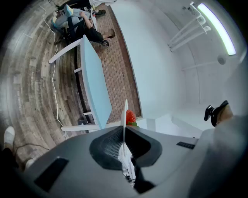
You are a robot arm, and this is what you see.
I want to know how far the point at x=111, y=86 is from the camera. Use meters. Answer: 1.28 m
What's the z-distance of the point at x=166, y=86 from the camera? Use meters. Answer: 1.25 m
Find the depth of the point at x=82, y=62. Use meters. Answer: 0.47 m
quick q: the point at x=155, y=122 under 0.5 m from the cam? Yes or no? Answer: no
Depth reading at the point at x=162, y=85? Use meters. Answer: 1.24 m
